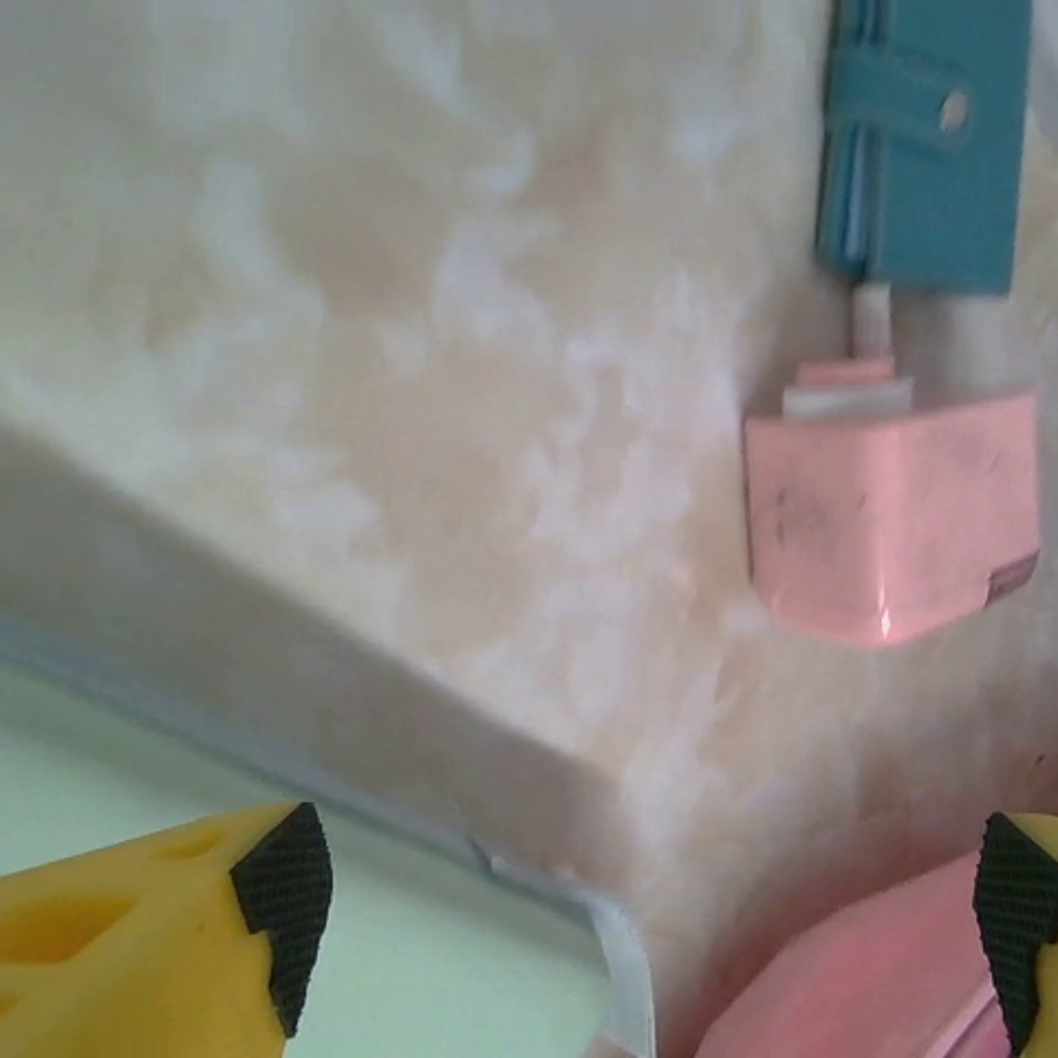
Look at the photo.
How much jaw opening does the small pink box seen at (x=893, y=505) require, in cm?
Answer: That'd be about 8.6cm.
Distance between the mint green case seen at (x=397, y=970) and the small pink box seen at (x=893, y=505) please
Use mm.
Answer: Looks like 154mm.
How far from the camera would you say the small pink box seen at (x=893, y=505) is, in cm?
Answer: Roughly 22.0cm from the viewpoint.
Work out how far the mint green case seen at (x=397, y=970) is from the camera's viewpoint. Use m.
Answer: 0.171m or so.
